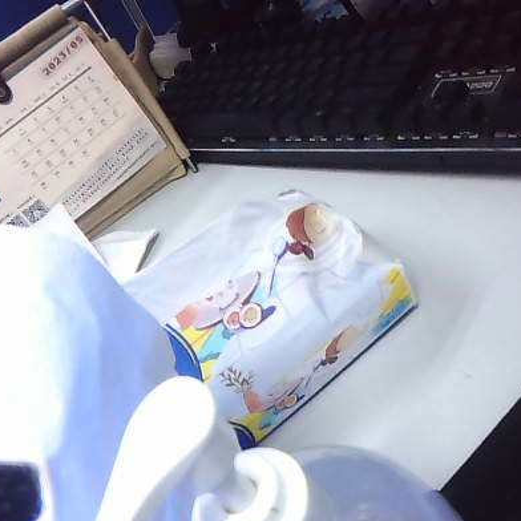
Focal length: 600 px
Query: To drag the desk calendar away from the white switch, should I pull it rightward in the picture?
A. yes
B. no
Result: B
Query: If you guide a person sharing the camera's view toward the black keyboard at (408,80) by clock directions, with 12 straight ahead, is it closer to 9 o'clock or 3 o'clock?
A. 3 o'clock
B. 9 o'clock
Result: A
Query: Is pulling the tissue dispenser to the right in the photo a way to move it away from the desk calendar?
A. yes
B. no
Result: A
